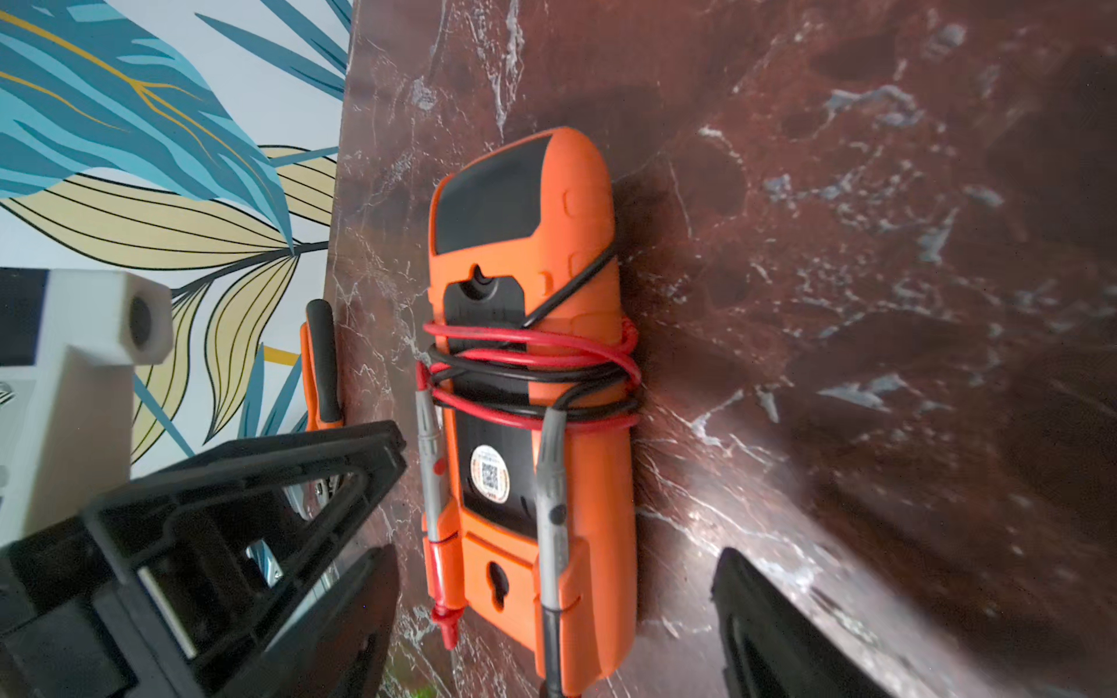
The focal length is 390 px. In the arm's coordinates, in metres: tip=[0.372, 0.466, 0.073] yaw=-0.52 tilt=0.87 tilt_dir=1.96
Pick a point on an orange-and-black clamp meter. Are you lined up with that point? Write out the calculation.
Orange-and-black clamp meter: at (533, 374)
Going straight down, the gripper lands at: (664, 504)
Gap right in the image ≈ -0.020 m
Gap up in the image ≈ 0.044 m
Image right, in the arm's axes = (cos(yaw), sin(yaw)) = (cos(-0.52), sin(-0.52)) = (0.868, -0.497)
Image up, in the arm's axes = (-sin(yaw), cos(yaw)) = (0.497, 0.868)
Move = gap right × image right + gap up × image up = -0.020 × (0.868, -0.497) + 0.044 × (0.497, 0.868) = (0.005, 0.048) m
Target = tip + move = (0.372, 0.466) + (0.005, 0.048) = (0.377, 0.514) m
Length of the move = √(0.005² + 0.048²) = 0.048 m
Lined up (within 0.02 m)? 0.048 ≥ 0.02, so no
